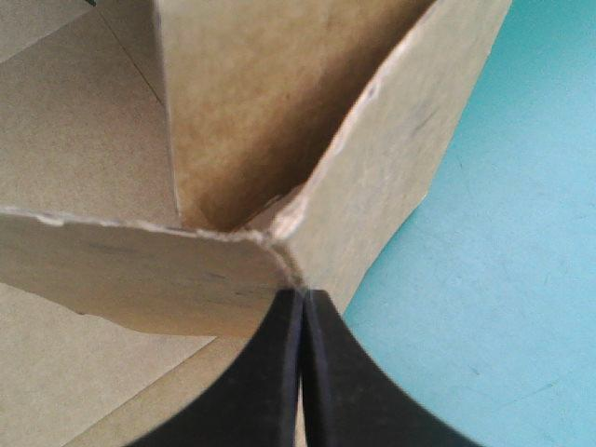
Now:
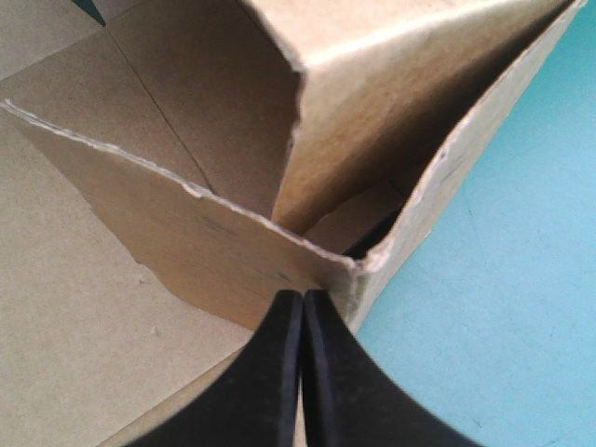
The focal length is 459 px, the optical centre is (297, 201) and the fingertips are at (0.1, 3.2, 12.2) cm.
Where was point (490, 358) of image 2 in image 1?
[485, 307]
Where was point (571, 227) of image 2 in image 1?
[563, 173]
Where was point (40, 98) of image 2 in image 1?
[34, 82]
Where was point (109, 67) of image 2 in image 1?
[100, 47]
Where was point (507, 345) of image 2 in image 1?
[502, 294]
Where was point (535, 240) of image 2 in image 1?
[527, 188]
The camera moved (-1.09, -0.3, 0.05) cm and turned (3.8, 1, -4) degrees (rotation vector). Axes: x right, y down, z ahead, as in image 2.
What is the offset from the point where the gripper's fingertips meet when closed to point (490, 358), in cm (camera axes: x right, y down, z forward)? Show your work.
Match in image 1: (485, 307)
Lens distortion: small
With the camera's turn undone = (485, 307) rotated by (-3.8, -1, 4) degrees = (470, 352)
Parallax in x = 470 - 490 = -20 px
Pixels from centre = 470 - 297 = 173 px
Depth = (focal length × move right - pixels from centre × move ahead) / parallax = (459 × (-1.09) - 173 × 0.05) / (-20) = (-500.31 - 8.65) / (-20) = -508.96 / (-20) = 25.4 cm
Right of the camera = (x - centre x) × depth / focal length = (490 - 297) × 25.4 / 459 = 10.7 cm
Down from the camera = (y - centre y) × depth / focal length = (358 - 201) × 25.4 / 459 = 8.7 cm
Offset = (right, down, depth) - fingertips = (10.7, 8.7, 25.4) - (0.1, 3.2, 12.2) = (10.6, 5.5, 13.2) cm
Between the fingers? no
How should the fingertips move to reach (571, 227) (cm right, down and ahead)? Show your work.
Match in image 1: (563, 173)
Lens distortion: small
With the camera's turn undone = (563, 173) rotated by (-3.8, -1, 4) degrees = (553, 222)
Parallax in x = 553 - 571 = -18 px
Pixels from centre = 553 - 297 = 256 px
Depth = (focal length × move right - pixels from centre × move ahead) / parallax = (459 × (-1.09) - 256 × 0.05) / (-18) = (-500.31 - 12.8) / (-18) = -513.11 / (-18) = 28.5 cm
Right of the camera ≈ 16.8 cm
Down from the camera ≈ 1.6 cm
Offset = (right, down, depth) - fingertips = (16.8, 1.6, 28.5) - (0.1, 3.2, 12.2) = (16.7, -1.6, 16.3) cm
Between the fingers? no
